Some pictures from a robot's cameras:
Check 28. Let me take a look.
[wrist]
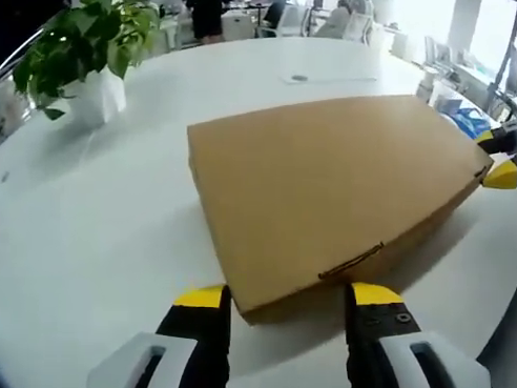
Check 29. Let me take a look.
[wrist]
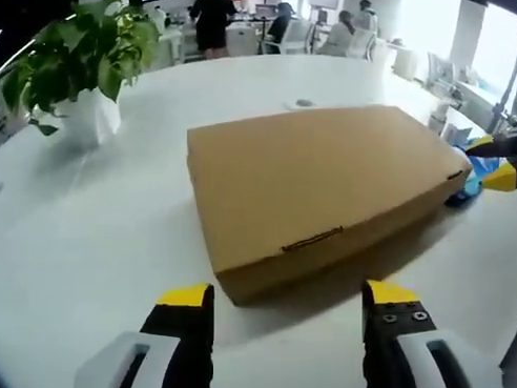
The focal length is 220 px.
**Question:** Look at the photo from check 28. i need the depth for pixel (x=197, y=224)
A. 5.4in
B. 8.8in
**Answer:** B. 8.8in

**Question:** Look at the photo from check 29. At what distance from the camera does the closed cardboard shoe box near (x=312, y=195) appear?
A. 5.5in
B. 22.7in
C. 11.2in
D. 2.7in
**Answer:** A. 5.5in

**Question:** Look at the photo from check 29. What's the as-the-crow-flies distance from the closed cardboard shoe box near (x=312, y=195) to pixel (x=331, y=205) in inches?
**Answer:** 0.6in

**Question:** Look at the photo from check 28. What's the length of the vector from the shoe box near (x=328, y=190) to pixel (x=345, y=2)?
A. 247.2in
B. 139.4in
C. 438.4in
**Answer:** B. 139.4in

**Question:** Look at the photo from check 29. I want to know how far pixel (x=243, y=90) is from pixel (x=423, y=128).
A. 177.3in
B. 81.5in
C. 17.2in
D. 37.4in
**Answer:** C. 17.2in

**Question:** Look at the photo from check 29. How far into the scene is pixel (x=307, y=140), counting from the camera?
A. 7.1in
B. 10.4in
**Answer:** A. 7.1in

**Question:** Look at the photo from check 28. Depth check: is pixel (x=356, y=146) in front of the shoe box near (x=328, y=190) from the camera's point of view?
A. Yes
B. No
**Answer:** B. No

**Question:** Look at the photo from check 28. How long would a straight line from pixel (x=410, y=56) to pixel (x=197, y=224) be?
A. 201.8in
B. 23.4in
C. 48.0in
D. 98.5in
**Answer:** A. 201.8in

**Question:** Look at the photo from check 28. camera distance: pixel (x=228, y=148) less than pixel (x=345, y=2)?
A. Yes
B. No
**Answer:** A. Yes

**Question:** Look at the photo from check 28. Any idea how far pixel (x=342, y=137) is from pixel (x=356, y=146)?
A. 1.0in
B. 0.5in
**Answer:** B. 0.5in

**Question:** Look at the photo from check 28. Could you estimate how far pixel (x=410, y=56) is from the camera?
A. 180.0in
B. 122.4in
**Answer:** B. 122.4in

